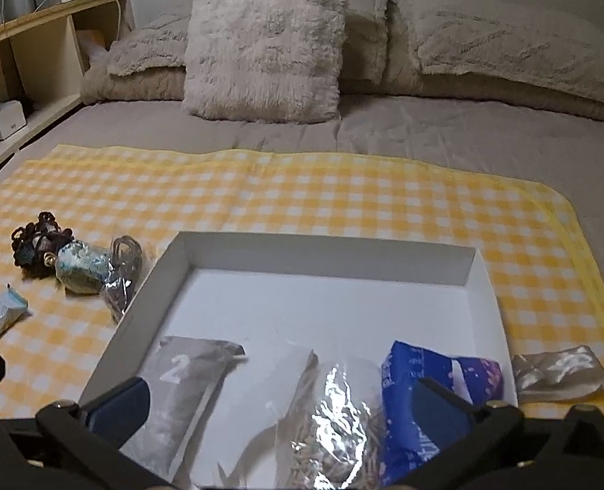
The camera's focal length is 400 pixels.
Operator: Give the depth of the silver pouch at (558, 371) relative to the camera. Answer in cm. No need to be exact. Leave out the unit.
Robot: 29
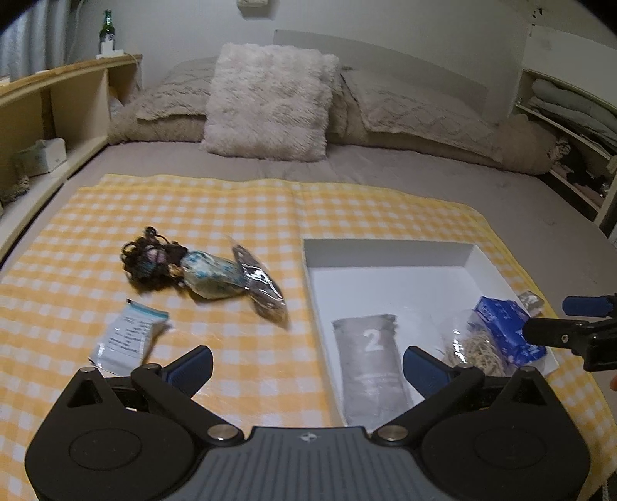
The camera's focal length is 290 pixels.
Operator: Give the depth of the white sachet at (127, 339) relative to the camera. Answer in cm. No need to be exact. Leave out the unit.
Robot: 27
